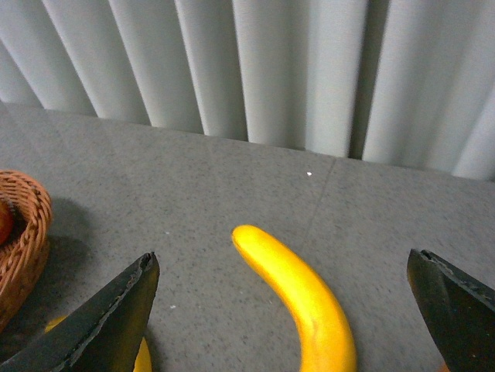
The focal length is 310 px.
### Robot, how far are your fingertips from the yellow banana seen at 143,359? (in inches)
8 inches

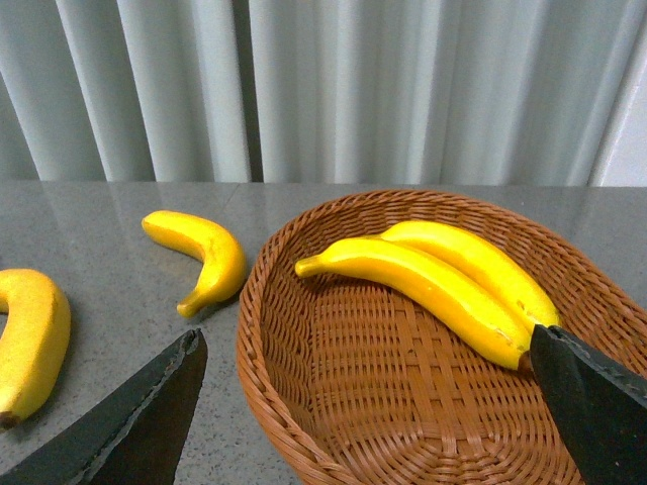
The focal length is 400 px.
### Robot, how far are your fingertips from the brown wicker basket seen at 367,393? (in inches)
7 inches

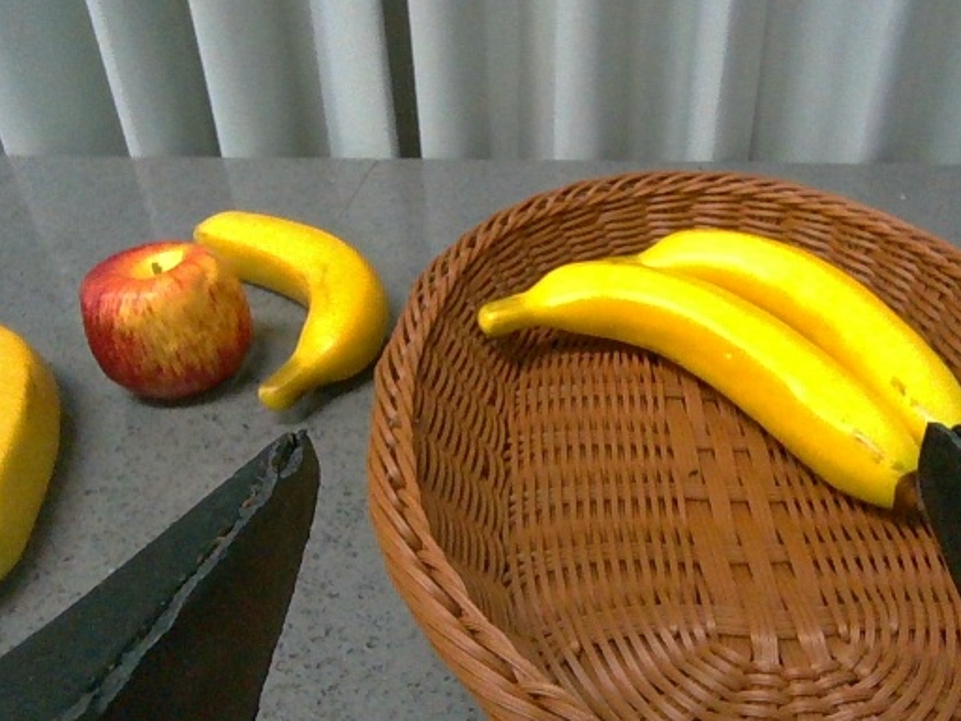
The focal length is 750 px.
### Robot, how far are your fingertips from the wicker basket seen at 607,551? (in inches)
7 inches

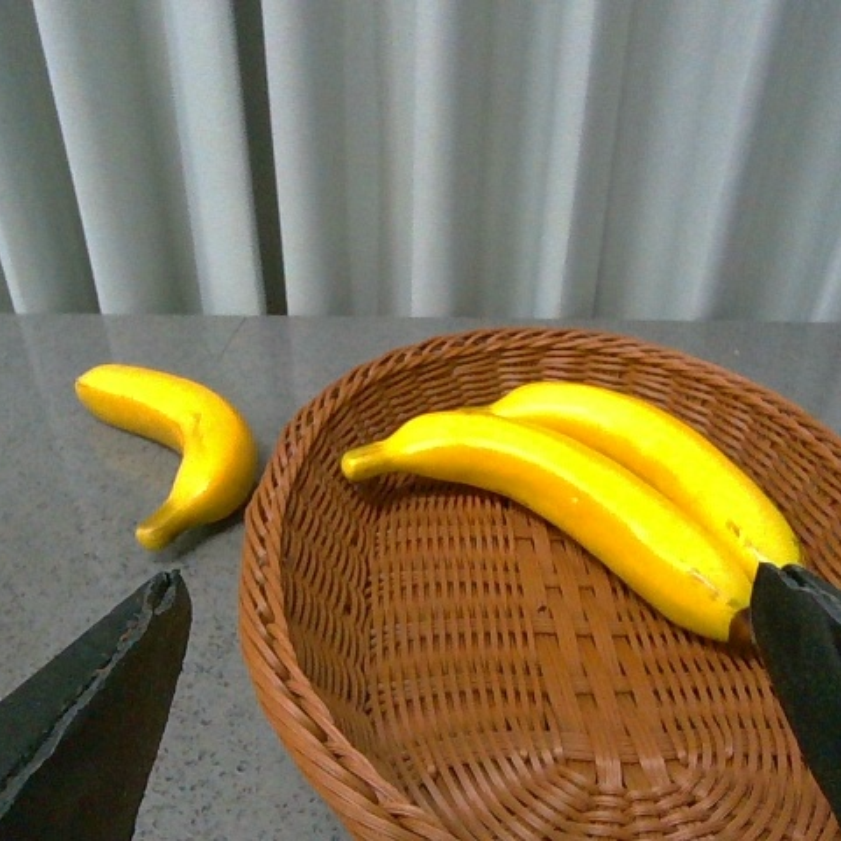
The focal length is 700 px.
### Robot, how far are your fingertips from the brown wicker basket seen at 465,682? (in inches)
7 inches

